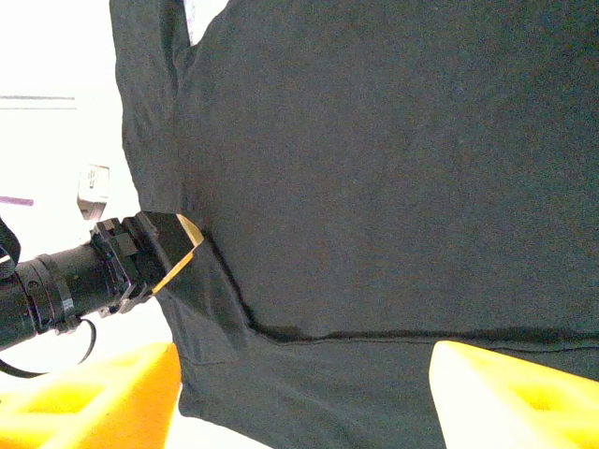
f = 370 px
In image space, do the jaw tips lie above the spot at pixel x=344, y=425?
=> yes
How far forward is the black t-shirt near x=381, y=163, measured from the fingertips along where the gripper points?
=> approx. 13.7 centimetres
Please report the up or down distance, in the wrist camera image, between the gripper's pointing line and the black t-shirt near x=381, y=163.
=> 1.0 centimetres up
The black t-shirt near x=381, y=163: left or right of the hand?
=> right
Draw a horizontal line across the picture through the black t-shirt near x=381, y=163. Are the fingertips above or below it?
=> below
